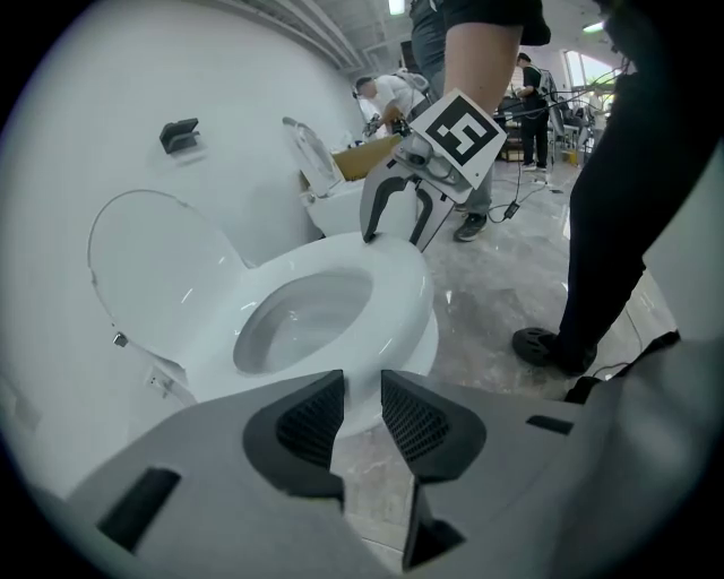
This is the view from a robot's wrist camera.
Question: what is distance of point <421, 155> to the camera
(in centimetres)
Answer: 14.4 centimetres

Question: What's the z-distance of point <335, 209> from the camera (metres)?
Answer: 0.958 metres

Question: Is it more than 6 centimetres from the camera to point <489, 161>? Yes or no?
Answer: Yes

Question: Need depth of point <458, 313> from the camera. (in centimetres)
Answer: 63.7 centimetres

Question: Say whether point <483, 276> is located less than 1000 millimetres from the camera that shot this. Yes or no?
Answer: Yes

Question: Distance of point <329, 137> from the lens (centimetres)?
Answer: 162.7 centimetres

